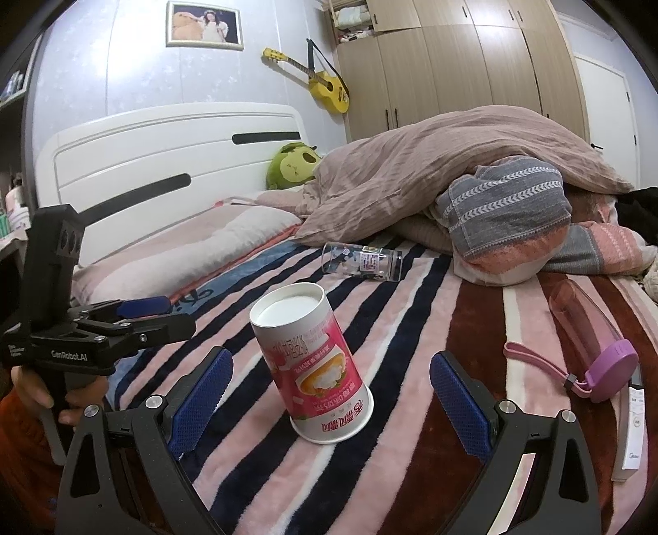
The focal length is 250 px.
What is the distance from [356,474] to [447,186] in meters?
0.509

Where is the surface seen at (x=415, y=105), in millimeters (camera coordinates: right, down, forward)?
(692, -1391, 1578)

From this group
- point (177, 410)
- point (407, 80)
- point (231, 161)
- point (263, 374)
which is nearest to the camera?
point (177, 410)

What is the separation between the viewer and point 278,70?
1.217 meters

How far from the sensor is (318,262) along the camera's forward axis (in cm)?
53.7

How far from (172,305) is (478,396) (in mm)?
514

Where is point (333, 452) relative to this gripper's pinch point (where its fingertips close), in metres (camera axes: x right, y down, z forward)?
(0.004, 0.109, 0.050)

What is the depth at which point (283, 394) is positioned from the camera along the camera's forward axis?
178mm

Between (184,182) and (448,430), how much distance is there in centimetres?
105.9

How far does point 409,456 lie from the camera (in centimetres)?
15.9

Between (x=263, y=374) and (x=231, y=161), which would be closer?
(x=263, y=374)

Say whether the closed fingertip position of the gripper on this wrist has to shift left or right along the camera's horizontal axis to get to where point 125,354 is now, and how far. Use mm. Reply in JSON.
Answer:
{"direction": "left", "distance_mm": 112}

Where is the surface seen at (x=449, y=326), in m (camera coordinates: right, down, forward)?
(0.152, 0.057, 0.287)

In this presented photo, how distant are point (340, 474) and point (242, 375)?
162 mm

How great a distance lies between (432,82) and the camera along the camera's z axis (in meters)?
1.394

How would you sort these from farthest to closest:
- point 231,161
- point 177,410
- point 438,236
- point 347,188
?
1. point 231,161
2. point 347,188
3. point 438,236
4. point 177,410

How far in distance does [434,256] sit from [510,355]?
0.337 metres

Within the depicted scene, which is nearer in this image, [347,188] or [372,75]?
[347,188]

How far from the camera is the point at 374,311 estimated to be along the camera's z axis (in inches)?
14.23

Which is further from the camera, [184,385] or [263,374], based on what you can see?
[263,374]

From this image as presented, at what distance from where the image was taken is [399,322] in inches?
12.71

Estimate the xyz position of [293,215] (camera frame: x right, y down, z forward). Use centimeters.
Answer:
(-10.8, -20.7, 77.5)

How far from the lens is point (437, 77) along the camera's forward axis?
1.350m

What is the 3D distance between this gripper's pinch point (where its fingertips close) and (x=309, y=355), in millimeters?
34

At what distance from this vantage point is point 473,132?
0.412 meters

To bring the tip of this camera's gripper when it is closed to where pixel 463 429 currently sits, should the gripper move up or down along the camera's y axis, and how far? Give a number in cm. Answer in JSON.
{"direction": "down", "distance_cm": 1.9}

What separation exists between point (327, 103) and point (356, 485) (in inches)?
85.78
